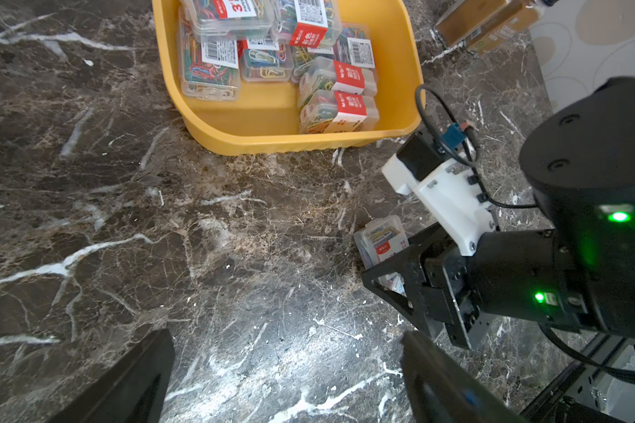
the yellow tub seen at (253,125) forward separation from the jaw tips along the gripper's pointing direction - 188 mm.
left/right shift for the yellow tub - 32 mm to the left.
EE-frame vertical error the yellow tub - 42 mm up.
